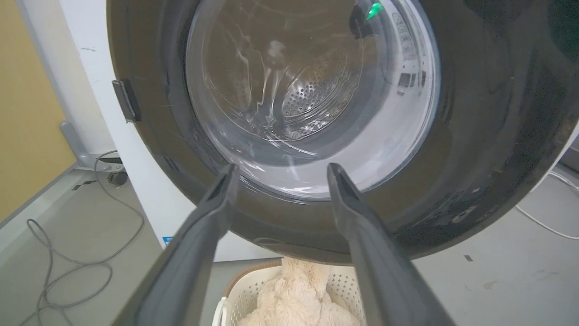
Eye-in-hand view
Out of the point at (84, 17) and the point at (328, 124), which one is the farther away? the point at (328, 124)
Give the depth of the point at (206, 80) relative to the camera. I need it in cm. 33.7 cm
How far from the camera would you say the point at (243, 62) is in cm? 33.6 cm
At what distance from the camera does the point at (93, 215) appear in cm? 75.3 cm
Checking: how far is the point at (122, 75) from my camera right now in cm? 28.4 cm
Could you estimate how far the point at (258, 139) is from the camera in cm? 40.9 cm
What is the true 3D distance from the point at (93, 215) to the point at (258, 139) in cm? 74.8 cm
